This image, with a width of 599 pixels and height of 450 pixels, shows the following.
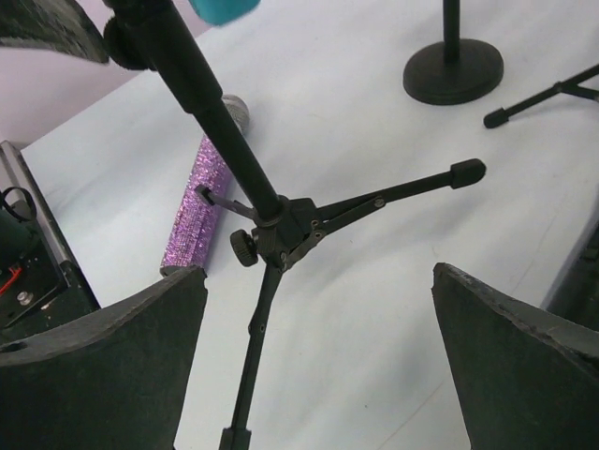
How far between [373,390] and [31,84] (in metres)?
0.710

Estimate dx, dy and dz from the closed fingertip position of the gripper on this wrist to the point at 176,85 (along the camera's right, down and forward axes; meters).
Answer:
(-0.053, -0.070, 0.005)

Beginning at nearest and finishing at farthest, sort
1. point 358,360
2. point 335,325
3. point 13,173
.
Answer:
point 358,360 < point 335,325 < point 13,173

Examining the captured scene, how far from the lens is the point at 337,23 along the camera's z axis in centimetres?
60.9

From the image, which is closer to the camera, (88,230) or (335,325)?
(335,325)

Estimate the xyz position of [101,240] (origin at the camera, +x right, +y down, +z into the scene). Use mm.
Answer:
(-221, 17, 459)

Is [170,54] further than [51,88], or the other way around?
[51,88]

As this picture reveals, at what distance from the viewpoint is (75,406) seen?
72mm

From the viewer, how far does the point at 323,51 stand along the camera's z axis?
0.572m

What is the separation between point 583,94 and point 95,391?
42.7cm

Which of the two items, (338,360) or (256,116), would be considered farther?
(256,116)

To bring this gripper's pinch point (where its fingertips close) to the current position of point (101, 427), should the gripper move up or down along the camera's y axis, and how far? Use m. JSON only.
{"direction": "down", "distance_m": 0.022}

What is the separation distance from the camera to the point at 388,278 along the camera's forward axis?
324 millimetres

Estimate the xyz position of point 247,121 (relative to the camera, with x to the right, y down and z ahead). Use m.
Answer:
(-0.062, -0.124, 0.490)

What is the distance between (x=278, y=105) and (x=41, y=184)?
0.346 meters

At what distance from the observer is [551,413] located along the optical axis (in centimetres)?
7.2

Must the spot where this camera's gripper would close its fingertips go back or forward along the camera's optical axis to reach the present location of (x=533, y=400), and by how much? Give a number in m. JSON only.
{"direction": "back", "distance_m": 0.072}

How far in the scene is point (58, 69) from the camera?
26.76 inches

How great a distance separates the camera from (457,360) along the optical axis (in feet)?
0.402

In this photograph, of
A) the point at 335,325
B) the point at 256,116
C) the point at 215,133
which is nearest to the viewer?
the point at 215,133

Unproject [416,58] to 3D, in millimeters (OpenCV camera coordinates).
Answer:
(141, -199, 474)

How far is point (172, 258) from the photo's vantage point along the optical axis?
1.185 ft

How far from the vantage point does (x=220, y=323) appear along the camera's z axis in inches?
13.60

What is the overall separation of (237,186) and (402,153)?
0.582 feet

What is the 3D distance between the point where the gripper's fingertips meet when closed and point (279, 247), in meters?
0.071

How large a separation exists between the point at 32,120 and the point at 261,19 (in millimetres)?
423

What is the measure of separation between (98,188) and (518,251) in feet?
1.586
